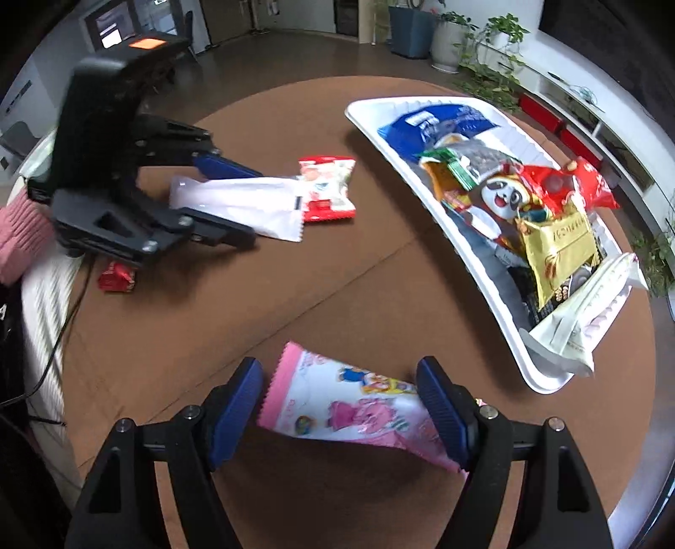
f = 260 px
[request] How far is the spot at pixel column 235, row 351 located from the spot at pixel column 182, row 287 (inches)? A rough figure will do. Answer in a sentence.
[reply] Measured point to point, the spot at pixel column 235, row 351 and the spot at pixel column 182, row 287 are 2 inches apart.
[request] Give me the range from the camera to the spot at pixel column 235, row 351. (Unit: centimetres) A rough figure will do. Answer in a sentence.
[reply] Relative to the camera, the spot at pixel column 235, row 351 sits at a depth of 13 centimetres.
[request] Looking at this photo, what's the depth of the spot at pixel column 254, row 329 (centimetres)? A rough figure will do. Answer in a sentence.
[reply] Seen from the camera, the spot at pixel column 254, row 329 lies at a depth of 14 centimetres.
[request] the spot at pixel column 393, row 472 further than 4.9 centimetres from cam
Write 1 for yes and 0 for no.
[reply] 1
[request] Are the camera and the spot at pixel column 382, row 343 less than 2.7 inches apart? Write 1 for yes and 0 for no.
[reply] 0
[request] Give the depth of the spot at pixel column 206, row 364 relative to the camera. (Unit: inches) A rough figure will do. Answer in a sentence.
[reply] The distance from the camera to the spot at pixel column 206, row 364 is 5 inches.
